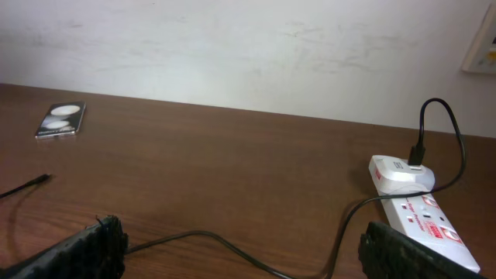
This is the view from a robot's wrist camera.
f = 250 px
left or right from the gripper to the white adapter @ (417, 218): Right
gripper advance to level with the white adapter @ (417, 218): 0.163 meters
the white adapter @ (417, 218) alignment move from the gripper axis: Right: 0.206 meters, down: 0.141 meters
